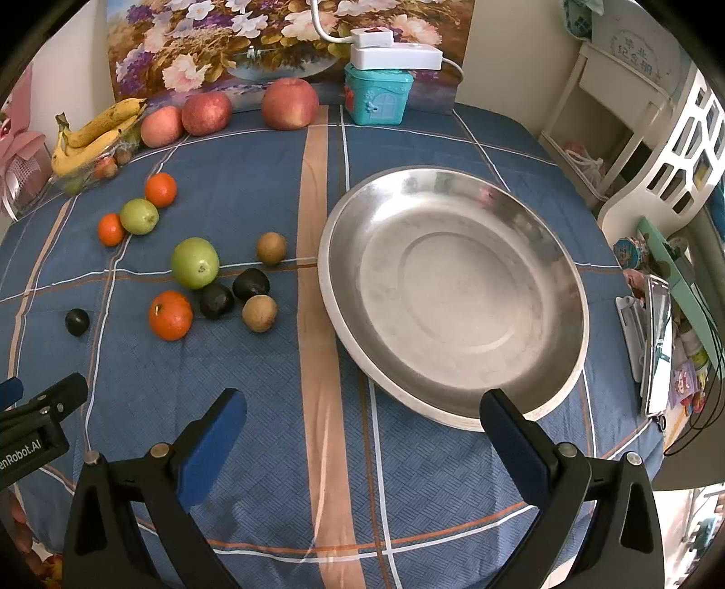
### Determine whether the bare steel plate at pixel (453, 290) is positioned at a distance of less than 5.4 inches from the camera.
No

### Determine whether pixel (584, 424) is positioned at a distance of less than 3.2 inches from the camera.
No

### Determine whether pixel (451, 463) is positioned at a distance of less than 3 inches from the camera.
No

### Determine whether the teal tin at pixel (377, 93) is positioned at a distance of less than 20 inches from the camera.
Yes

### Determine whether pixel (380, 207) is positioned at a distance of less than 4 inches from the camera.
No

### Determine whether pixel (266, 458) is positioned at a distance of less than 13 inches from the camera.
Yes

